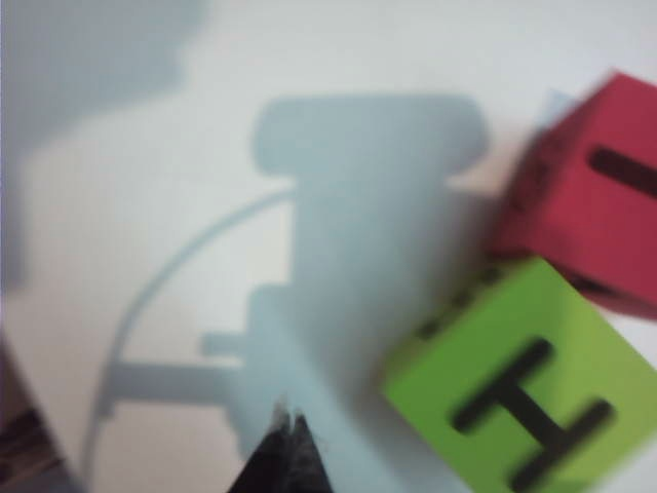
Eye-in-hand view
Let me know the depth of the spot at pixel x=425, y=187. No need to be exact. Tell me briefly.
In this image, the depth of the spot at pixel x=425, y=187 is roughly 7 inches.
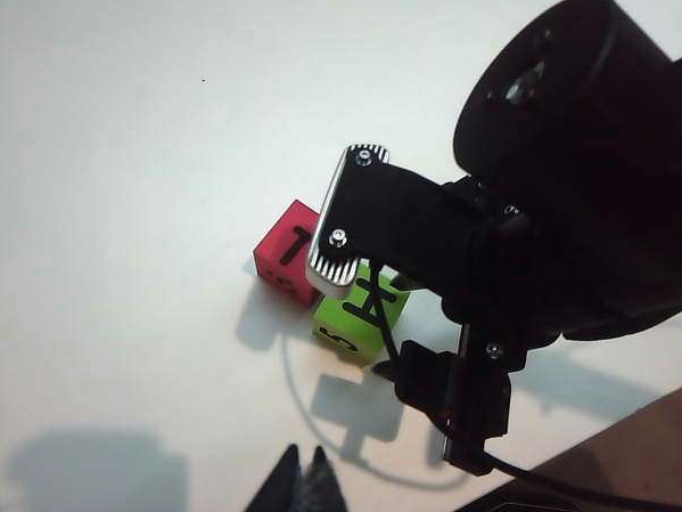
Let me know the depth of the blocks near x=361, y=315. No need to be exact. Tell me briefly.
In this image, the depth of the blocks near x=361, y=315 is roughly 14 inches.
